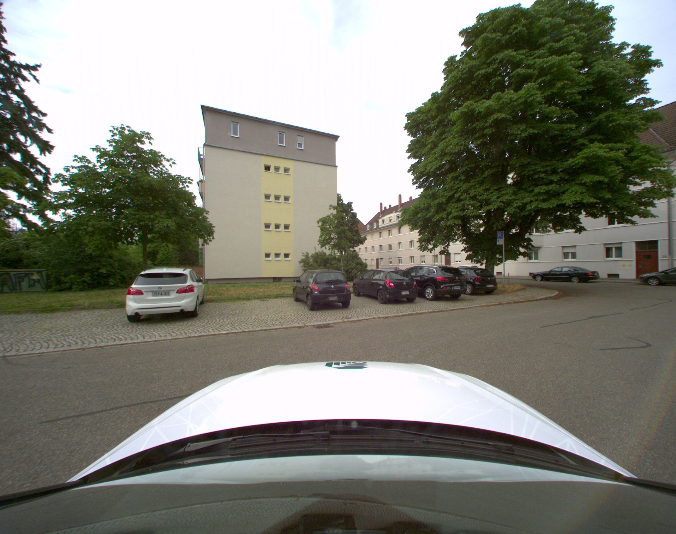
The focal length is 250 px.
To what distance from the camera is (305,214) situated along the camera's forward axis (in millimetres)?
25394

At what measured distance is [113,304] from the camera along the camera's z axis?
10.00 metres

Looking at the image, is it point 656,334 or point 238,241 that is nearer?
point 656,334

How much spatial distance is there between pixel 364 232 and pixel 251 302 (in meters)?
54.6

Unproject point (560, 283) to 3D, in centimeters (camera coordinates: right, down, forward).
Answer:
(1795, 145, 2090)

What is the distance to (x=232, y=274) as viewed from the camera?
22.6 m

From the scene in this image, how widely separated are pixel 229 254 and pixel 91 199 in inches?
474

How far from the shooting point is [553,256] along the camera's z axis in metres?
27.4

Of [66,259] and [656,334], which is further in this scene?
[66,259]

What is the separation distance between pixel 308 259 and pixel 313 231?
334 centimetres

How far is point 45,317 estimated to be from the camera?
27.0 ft

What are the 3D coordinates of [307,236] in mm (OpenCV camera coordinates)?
(-3515, -2841, 25453)

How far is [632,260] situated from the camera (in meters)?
22.1

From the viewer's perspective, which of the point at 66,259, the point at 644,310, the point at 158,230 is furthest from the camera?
the point at 66,259

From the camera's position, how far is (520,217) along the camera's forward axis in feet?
49.4

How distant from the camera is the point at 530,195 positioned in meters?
13.3

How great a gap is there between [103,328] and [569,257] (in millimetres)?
36216

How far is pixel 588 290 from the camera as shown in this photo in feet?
49.0

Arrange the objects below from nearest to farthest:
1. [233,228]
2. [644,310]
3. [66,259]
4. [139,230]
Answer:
[644,310]
[139,230]
[66,259]
[233,228]

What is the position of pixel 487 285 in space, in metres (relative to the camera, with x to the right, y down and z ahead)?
(7.49, 1.03, 13.07)

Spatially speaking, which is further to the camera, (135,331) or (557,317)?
(557,317)

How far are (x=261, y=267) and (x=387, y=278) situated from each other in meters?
16.0

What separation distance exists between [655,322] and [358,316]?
789 cm
